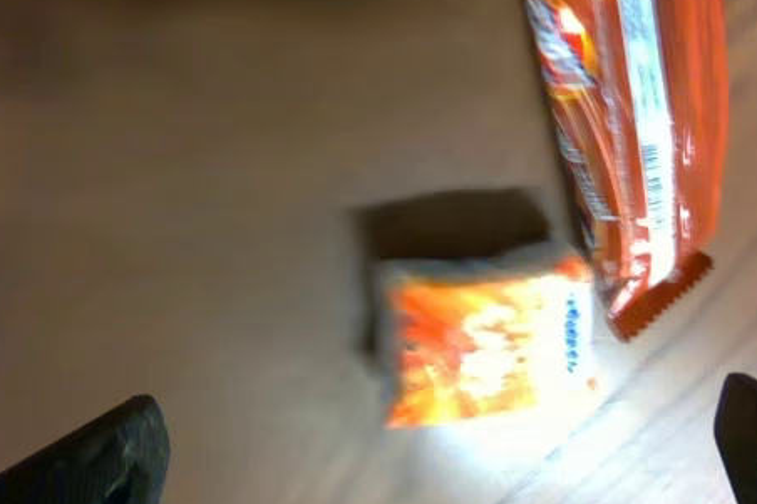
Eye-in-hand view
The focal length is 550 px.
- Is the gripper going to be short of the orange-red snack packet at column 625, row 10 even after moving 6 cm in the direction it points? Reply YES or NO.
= YES
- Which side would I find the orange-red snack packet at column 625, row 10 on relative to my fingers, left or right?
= right
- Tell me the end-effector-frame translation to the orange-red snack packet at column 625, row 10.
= right: 5.9 cm, then up: 6.5 cm, then forward: 10.5 cm
